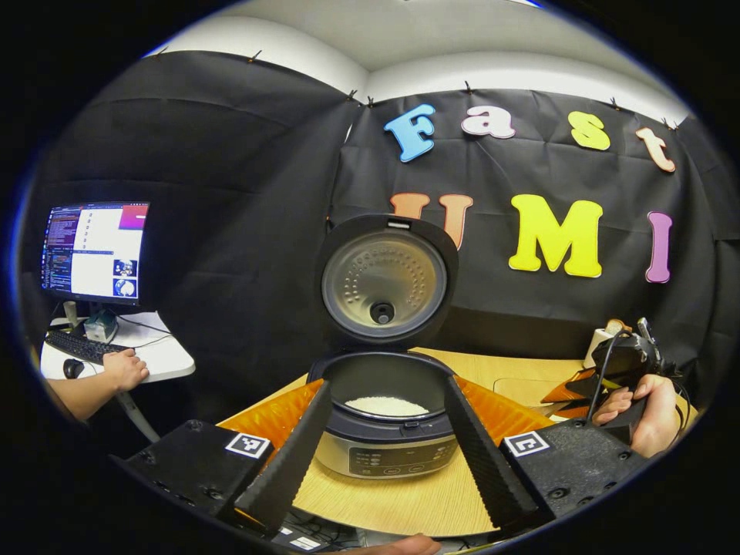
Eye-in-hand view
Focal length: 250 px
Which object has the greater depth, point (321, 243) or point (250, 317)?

point (321, 243)

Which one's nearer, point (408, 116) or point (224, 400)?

point (224, 400)

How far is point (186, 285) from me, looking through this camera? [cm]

67.5 cm

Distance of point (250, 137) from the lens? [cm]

69.8 cm

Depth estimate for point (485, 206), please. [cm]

73.9 cm

